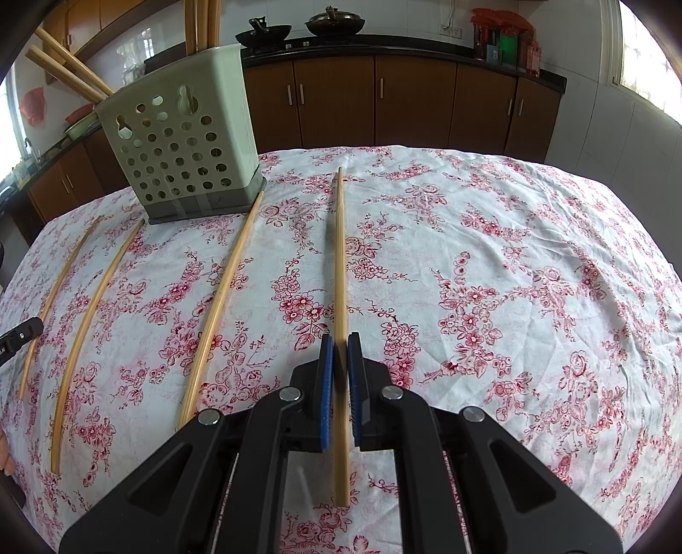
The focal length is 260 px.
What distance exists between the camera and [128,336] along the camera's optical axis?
13.4cm

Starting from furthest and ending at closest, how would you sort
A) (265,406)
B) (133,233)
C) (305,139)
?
(305,139), (133,233), (265,406)

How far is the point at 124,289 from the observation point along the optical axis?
161 millimetres

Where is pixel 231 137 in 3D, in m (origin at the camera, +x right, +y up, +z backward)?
(-0.080, 0.103, -0.163)

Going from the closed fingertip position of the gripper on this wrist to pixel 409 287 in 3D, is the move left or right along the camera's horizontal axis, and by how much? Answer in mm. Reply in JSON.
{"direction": "right", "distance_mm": 40}

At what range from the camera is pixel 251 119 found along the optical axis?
1.10m

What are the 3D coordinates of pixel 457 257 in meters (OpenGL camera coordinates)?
(0.082, 0.014, -0.171)

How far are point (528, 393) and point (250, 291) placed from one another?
6.77 inches

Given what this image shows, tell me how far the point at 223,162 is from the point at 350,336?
16.3 centimetres

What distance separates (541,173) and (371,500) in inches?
16.27

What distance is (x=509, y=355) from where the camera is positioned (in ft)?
0.39

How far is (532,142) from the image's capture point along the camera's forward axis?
3.696 ft

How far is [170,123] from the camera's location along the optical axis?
0.14 m

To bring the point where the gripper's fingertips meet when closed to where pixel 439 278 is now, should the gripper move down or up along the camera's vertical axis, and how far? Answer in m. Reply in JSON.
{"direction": "up", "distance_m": 0.036}

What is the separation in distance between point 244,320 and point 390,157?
236 mm

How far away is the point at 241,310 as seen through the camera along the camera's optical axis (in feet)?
0.48

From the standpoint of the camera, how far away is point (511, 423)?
9.4 centimetres

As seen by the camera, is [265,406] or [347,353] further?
[347,353]

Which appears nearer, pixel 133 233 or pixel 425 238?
pixel 425 238

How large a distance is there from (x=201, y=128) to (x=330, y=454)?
21.9cm

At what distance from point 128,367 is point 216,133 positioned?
0.568 ft

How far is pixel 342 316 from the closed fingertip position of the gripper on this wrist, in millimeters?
18

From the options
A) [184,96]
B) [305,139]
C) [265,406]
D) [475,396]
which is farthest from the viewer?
[305,139]

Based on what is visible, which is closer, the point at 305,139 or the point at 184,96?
the point at 184,96

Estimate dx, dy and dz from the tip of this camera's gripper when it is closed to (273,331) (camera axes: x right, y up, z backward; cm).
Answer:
(-3.8, 0.7, -0.9)

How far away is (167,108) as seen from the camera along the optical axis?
0.13 metres

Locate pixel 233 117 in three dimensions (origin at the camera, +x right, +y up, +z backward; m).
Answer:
(-0.078, 0.116, -0.155)
